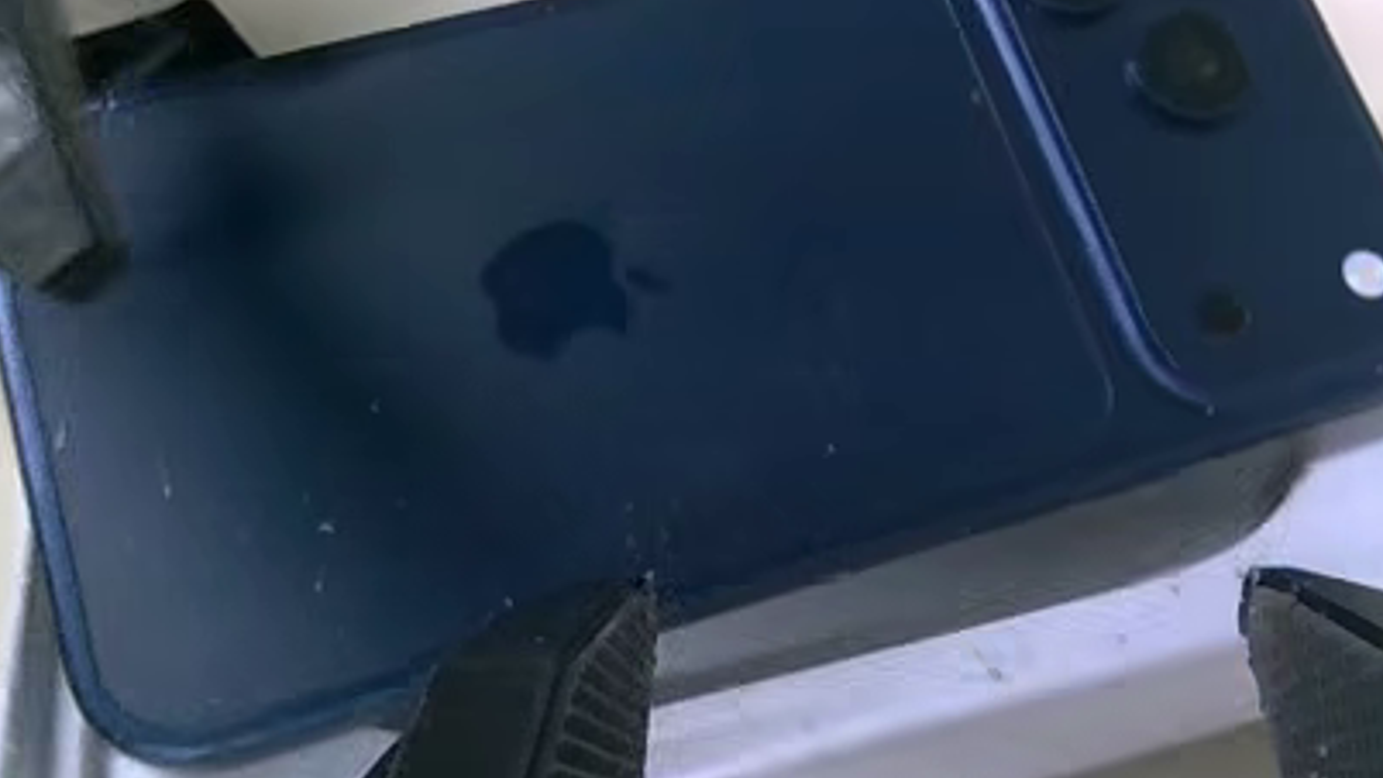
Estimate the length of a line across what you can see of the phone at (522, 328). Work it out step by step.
Actual size ≈ 16.0 cm
Edges: (22, 467), (1358, 96)
Apparent size = sqrt((1358 - 22)^2 + (467 - 96)^2) = 1387 px
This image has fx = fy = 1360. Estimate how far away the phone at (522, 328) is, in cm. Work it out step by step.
Depth = focal length * actual size / apparent size = 1360 * 16.0 / 1387 = 15.7 cm
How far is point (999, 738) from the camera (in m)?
0.141
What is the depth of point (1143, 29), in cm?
17.0
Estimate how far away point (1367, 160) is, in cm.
16.9
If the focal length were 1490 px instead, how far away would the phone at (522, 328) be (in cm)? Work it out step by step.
Depth = focal length * actual size / apparent size = 1490 * 16.0 / 1387 = 17.2 cm
